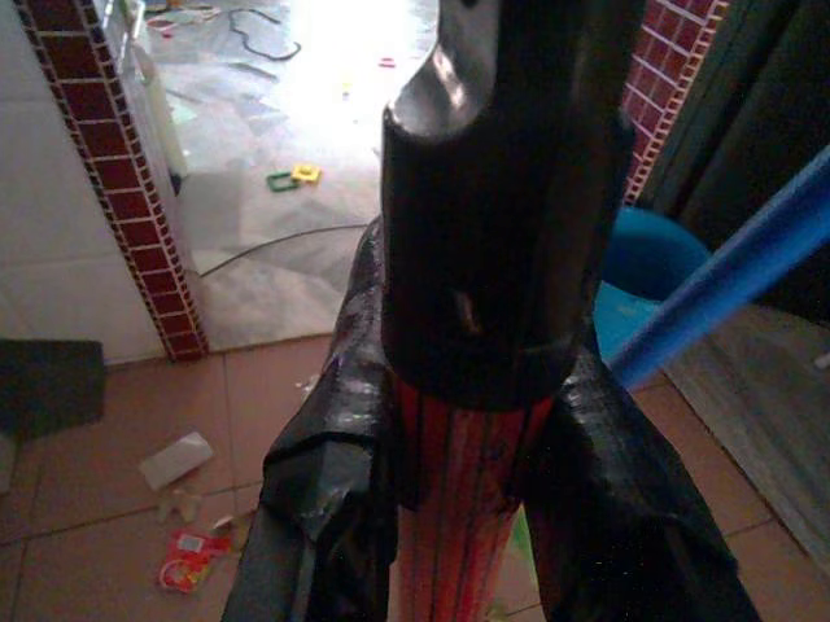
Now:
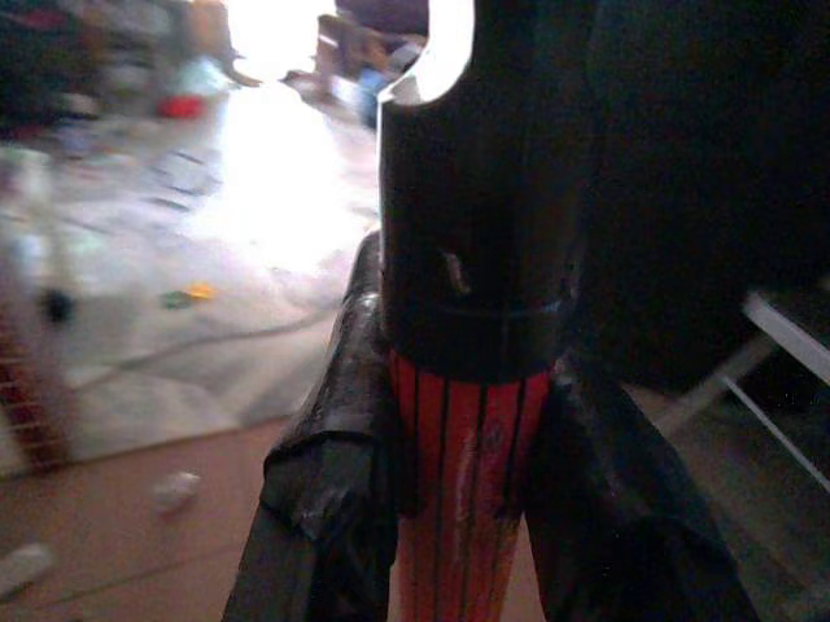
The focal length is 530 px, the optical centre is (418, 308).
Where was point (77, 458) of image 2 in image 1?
[215, 348]
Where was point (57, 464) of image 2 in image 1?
[199, 354]
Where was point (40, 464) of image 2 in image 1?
[183, 353]
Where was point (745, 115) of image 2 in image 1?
out of view
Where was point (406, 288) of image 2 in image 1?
on the gripper
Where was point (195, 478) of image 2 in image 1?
hidden
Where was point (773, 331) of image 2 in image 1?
out of view
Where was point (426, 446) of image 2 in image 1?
on the gripper
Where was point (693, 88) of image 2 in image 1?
out of view
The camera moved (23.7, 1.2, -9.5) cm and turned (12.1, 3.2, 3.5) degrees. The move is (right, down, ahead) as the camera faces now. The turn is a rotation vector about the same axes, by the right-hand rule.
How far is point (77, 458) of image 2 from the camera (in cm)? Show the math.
Match in image 1: (215, 348)
Lens distortion: small
With the camera's turn undone = (215, 348) rotated by (-12.1, -3.2, -3.5) degrees = (177, 481)
Shift in x = 177 - 77 = 100 px
Pixels from centre = 177 - 418 = -241 px
Depth = (focal length · move right - pixels from centre · move ahead) / shift = (530 · 23.7 - (-241) · (-9.5)) / 100 = (12561 - 2289.5) / 100 = 10271.5 / 100 = 102.7 cm
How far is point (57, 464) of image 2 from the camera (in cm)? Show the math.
Match in image 1: (199, 354)
Lens distortion: small
With the camera's turn undone = (199, 354) rotated by (-12.1, -3.2, -3.5) degrees = (159, 489)
Shift in x = 159 - 57 = 102 px
Pixels from centre = 159 - 418 = -259 px
Depth = (focal length · move right - pixels from centre · move ahead) / shift = (530 · 23.7 - (-259) · (-9.5)) / 102 = (12561 - 2460.5) / 102 = 10100.5 / 102 = 99.0 cm
